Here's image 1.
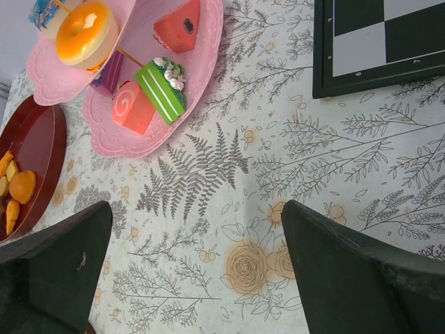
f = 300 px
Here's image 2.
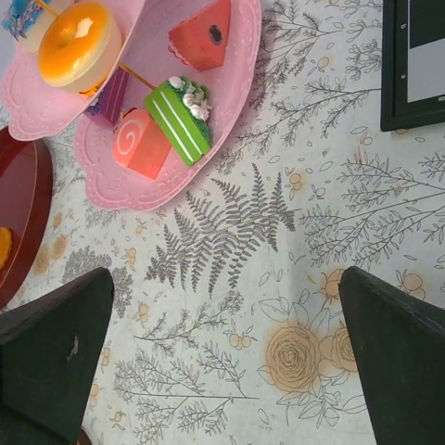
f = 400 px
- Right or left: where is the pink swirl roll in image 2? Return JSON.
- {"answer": "left"}
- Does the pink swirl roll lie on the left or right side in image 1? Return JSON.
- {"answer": "left"}
